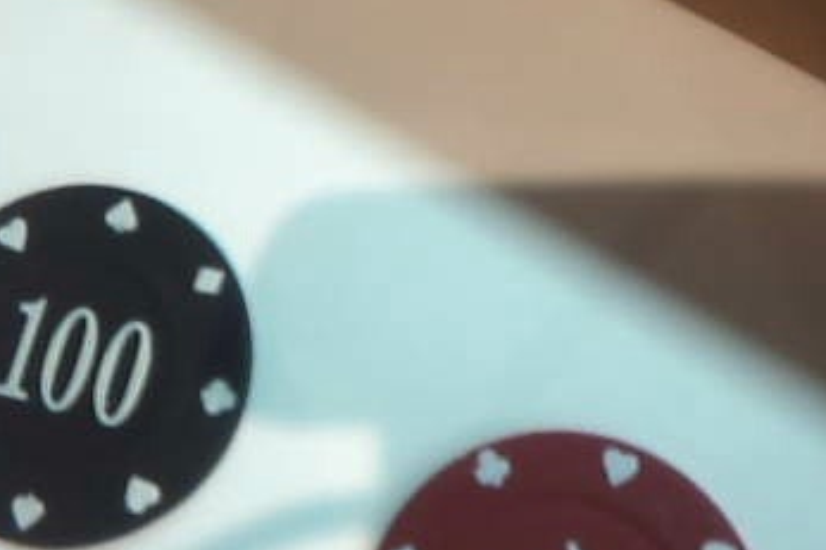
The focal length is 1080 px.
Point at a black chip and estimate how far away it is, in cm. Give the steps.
Position in the image: (77, 353)
Edges: (76, 186), (76, 544)
Size in pixels = 544 - 186 = 358 px
Physical size ≈ 3.8 cm
Distance = focal length * physical size / size in pixels = 1080 * 3.8 / 358 = 11.5 cm
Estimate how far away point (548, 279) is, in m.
0.110
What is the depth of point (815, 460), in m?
0.103
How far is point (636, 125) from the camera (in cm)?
11.1
